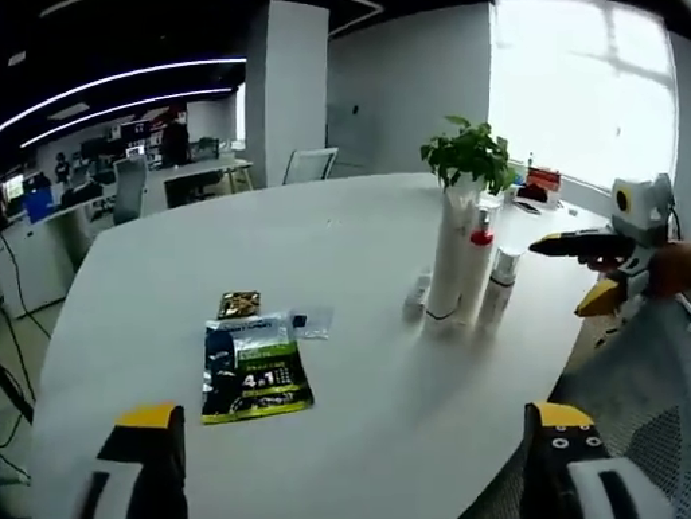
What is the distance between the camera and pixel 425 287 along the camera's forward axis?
1.311 ft

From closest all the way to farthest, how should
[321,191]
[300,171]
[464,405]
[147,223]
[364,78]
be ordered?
[464,405], [147,223], [321,191], [300,171], [364,78]

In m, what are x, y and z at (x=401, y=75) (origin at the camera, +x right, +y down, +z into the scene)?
(0.603, -2.079, 2.669)

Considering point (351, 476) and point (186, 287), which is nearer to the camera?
point (351, 476)

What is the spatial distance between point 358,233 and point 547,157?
2.21 meters

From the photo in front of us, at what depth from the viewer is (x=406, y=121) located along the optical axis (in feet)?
9.28

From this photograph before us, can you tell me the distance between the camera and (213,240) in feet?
2.12

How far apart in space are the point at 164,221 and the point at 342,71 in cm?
353.2

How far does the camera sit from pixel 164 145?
130.18 inches

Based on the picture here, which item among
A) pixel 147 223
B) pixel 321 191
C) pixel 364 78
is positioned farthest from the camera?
pixel 364 78

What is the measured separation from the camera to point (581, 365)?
26.5cm

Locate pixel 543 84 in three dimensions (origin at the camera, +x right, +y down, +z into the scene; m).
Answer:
(1.651, -1.541, 1.617)

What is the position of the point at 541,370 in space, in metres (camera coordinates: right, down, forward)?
(0.245, 0.134, 0.273)

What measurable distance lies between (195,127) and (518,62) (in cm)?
567.1

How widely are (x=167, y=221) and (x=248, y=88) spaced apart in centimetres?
268.8

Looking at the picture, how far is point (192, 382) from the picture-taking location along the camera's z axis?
0.864 ft

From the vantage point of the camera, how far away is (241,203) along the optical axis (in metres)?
0.96

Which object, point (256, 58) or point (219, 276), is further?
point (256, 58)

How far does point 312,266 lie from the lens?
0.52 metres

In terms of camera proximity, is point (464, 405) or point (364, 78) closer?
point (464, 405)

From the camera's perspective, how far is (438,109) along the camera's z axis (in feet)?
8.15

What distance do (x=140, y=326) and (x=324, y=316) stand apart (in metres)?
0.29

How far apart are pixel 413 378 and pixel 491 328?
0.489 feet
